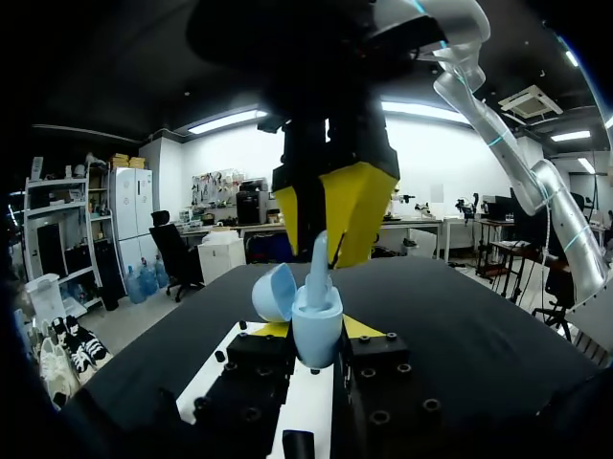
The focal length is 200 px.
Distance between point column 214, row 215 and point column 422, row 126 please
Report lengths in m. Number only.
3.96
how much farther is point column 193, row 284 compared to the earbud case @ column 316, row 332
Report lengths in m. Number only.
2.23
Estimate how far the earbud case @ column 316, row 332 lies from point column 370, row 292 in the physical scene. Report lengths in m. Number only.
0.35
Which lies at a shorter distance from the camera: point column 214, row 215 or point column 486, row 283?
point column 486, row 283
